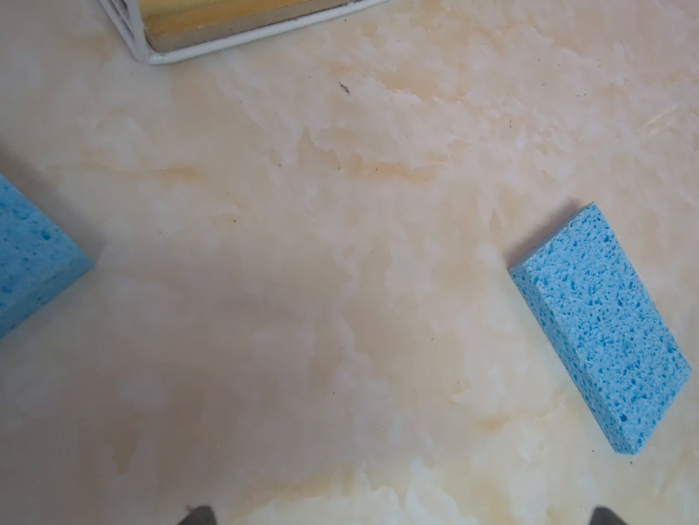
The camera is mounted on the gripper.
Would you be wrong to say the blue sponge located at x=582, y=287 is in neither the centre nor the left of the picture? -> No.
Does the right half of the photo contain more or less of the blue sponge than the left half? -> More.
